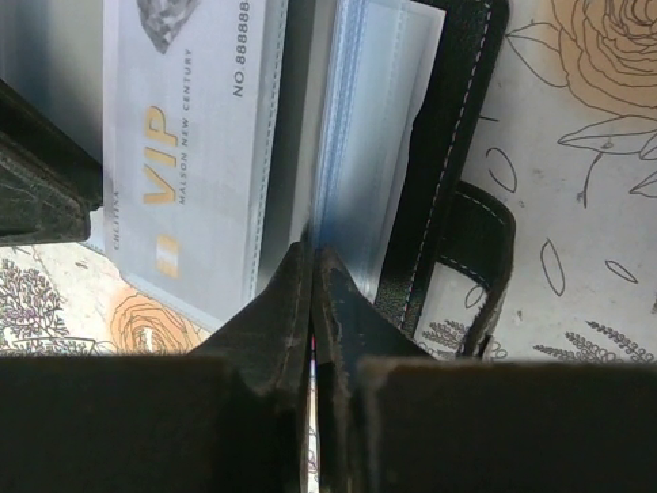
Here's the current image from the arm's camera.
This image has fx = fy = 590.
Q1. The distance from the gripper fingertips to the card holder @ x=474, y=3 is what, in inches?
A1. The card holder @ x=474, y=3 is 2.8 in away.

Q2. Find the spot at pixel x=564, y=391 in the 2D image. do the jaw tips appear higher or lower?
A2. In the 2D image, the jaw tips appear higher than the spot at pixel x=564, y=391.

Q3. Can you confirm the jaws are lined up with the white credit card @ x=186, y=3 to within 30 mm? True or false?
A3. false

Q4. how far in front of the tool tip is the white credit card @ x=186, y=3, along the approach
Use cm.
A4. 3.6 cm along the approach axis.

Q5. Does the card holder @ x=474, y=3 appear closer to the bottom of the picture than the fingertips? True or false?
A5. False.

